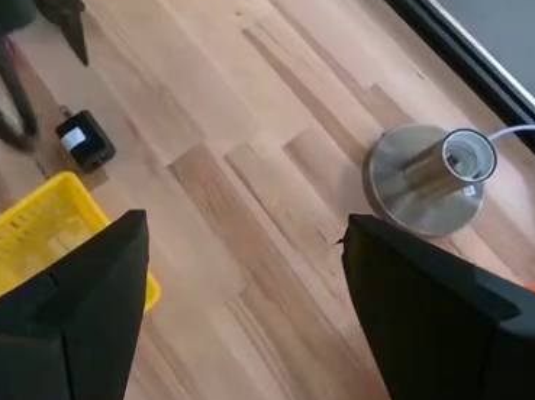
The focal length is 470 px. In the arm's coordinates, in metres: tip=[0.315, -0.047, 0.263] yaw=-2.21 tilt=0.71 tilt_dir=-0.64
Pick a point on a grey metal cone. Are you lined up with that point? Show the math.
Grey metal cone: pixel (431, 180)
Spot straight below the gripper: (219, 292)
Error right in the picture ≈ 0.166 m
Error up in the picture ≈ 0.082 m
Picture right, in the arm's axes = (cos(yaw), sin(yaw)) = (cos(-2.21), sin(-2.21)) = (-0.597, -0.803)
Picture up, in the arm's axes = (-sin(yaw), cos(yaw)) = (0.803, -0.597)
Move = error right · picture right + error up · picture up = 0.166 · (-0.597, -0.803) + 0.082 · (0.803, -0.597) = (-0.033, -0.182) m
Target = tip + move = (0.315, -0.047) + (-0.033, -0.182) = (0.282, -0.229) m
Distance to move = √((-0.033)² + (-0.182)²) = 0.185 m
Lined up (within 0.02 m)? 0.185 ≥ 0.02, so no
